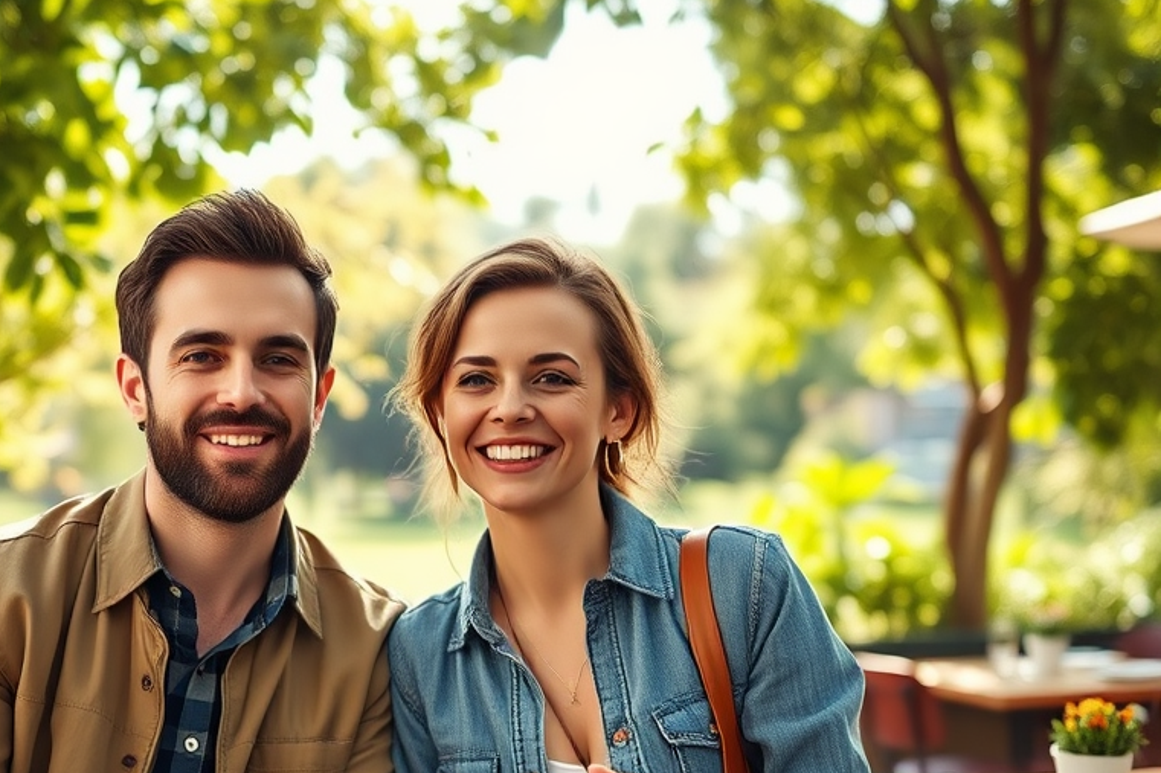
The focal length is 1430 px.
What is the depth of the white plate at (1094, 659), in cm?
556.2
